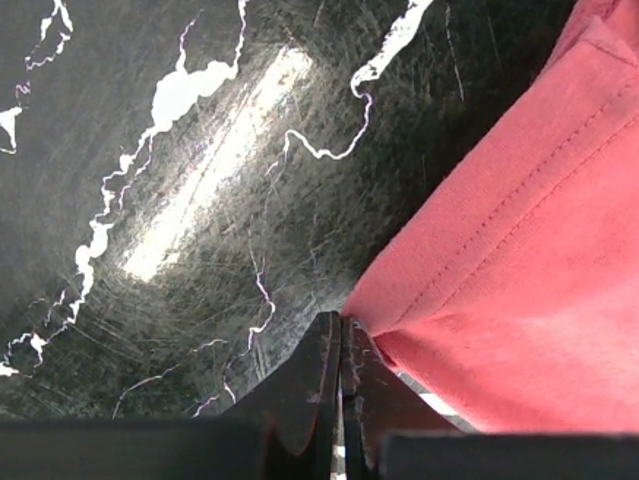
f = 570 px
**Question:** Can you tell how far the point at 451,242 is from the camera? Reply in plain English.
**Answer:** Around 15.2 cm.

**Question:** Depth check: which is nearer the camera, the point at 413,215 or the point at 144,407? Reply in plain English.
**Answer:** The point at 413,215 is nearer.

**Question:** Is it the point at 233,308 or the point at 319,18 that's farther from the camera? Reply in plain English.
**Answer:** The point at 233,308, it's more distant.

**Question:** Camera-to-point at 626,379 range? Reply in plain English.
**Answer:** It's roughly 16.2 cm from the lens.

